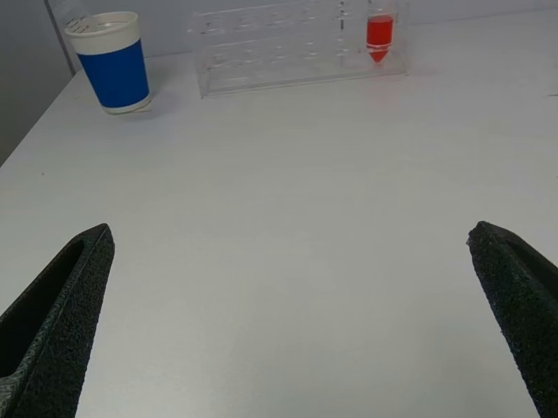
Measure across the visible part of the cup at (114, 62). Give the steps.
True size: about 6.7 cm
Opposite edges: (83, 67), (143, 58)
Apparent size = sqrt((143 - 83)^2 + (67 - 58)^2) = 61 px
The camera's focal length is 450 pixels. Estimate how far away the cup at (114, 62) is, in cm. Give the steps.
Distance = focal length * true size / apparent size = 450 * 6.7 / 61 = 49.4 cm
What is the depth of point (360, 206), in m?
0.343
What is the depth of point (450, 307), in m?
0.262
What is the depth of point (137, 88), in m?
0.522
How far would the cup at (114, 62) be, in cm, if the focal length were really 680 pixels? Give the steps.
Distance = focal length * true size / apparent size = 680 * 6.7 / 61 = 74.7 cm
